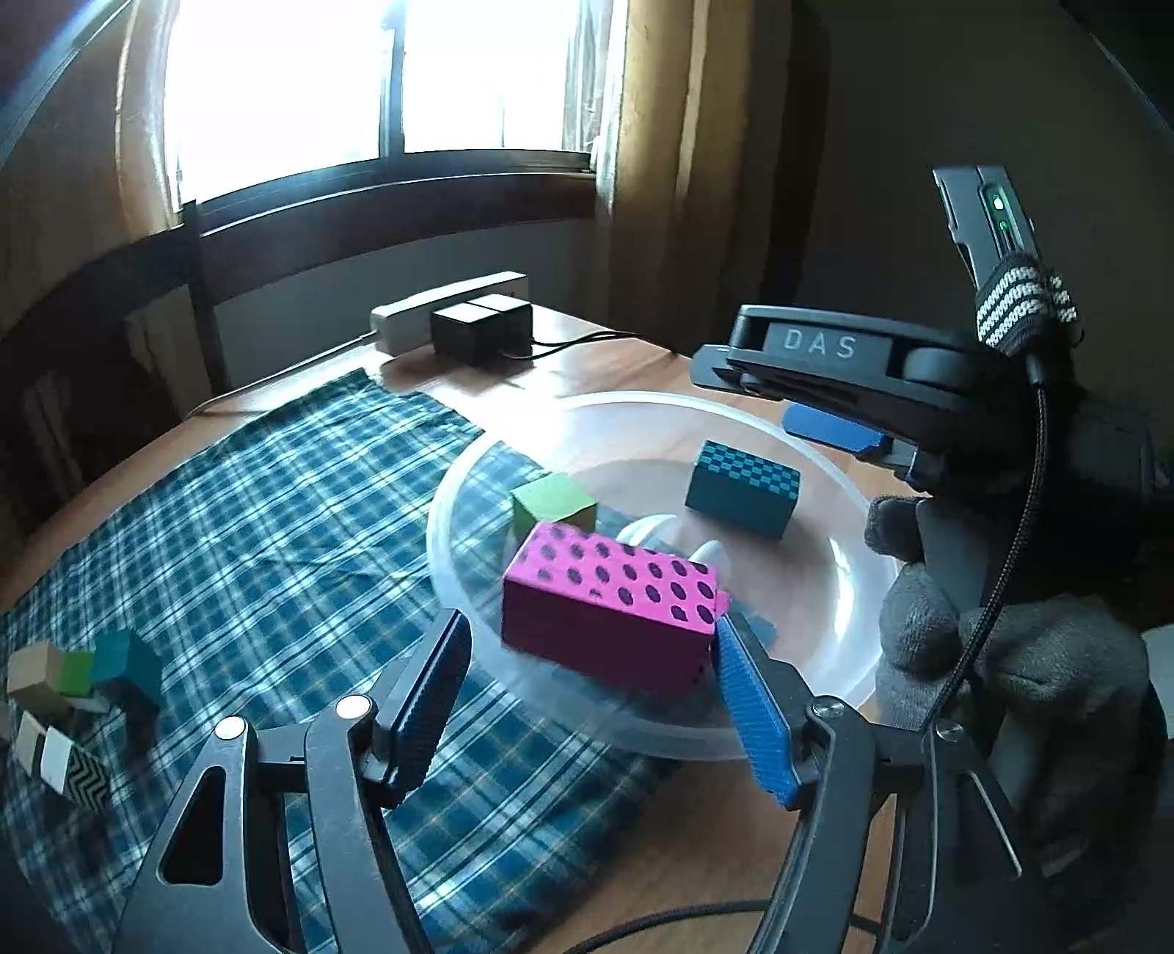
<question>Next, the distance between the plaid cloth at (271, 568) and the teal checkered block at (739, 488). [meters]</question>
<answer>0.254 m</answer>
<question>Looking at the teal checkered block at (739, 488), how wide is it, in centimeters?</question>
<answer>4.0 cm</answer>
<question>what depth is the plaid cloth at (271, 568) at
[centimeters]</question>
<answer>19.5 cm</answer>
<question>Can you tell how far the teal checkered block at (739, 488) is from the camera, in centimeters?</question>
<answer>23.0 cm</answer>
